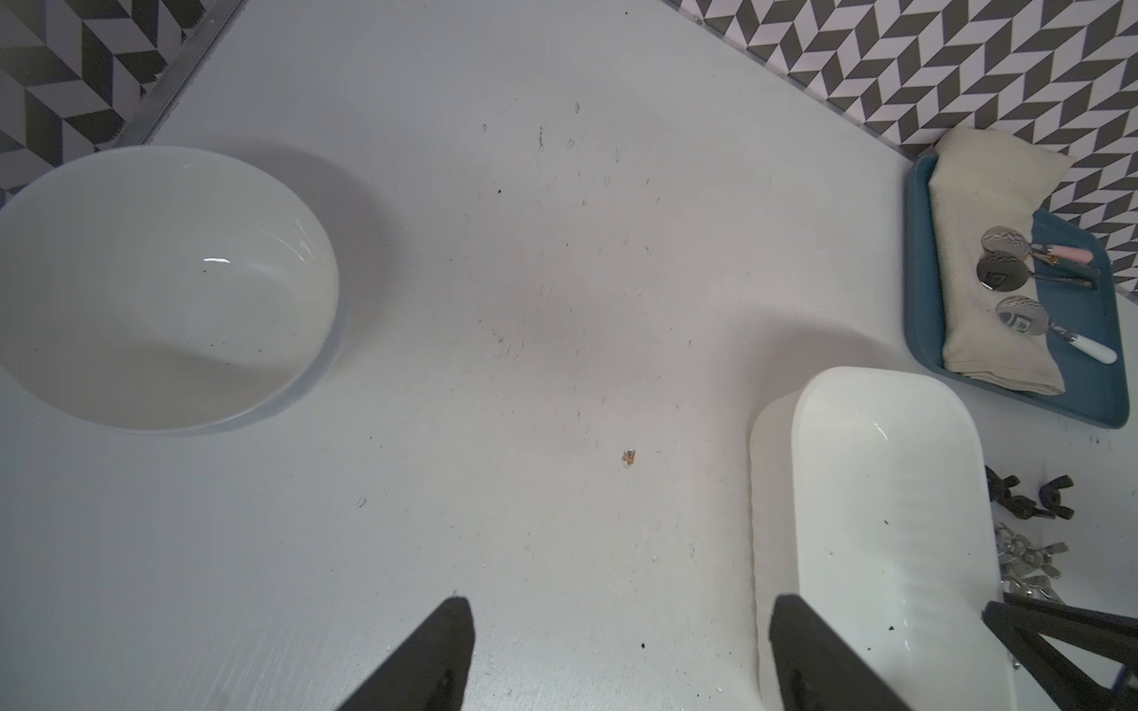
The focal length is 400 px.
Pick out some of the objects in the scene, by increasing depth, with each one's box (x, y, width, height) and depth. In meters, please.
- white bowl: [750, 367, 266, 344], 0.333 m
- metal spoon: [996, 296, 122, 68], 0.411 m
- metal spoon: [976, 252, 121, 40], 0.419 m
- beige cloth napkin: [929, 127, 144, 268], 0.421 m
- metal spoon: [981, 226, 119, 53], 0.428 m

